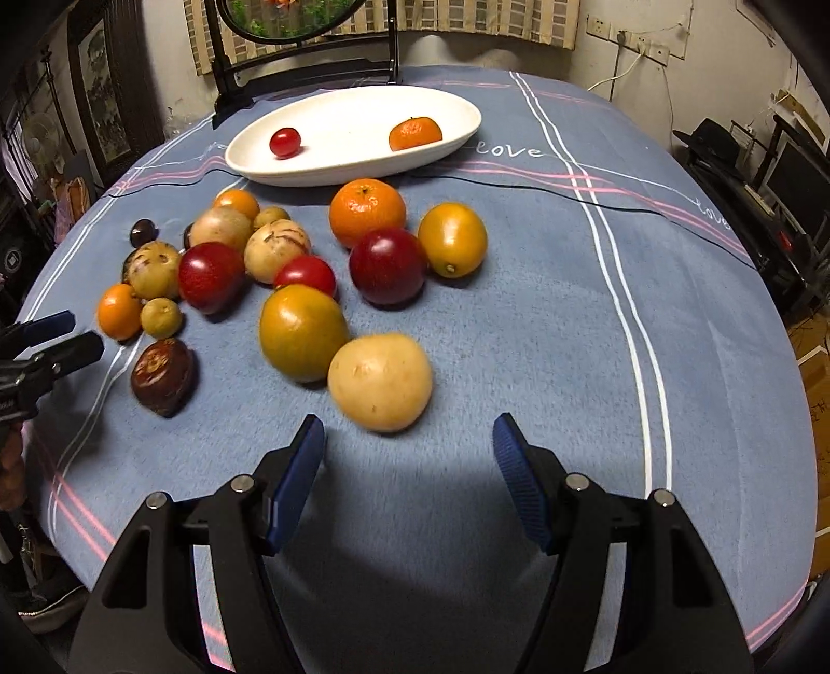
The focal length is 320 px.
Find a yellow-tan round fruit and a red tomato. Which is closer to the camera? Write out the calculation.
Yellow-tan round fruit: pixel (378, 375), depth ≈ 10.6 cm
Red tomato: pixel (286, 141), depth ≈ 24.5 cm
Compare the depths: 10.6 < 24.5
Answer: yellow-tan round fruit
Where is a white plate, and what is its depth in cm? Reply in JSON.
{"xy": [344, 127], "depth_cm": 29.5}
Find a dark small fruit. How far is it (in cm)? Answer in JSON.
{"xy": [162, 373], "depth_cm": 12.0}
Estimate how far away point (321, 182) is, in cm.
20.5
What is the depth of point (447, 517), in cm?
10.3
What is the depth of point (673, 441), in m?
0.107
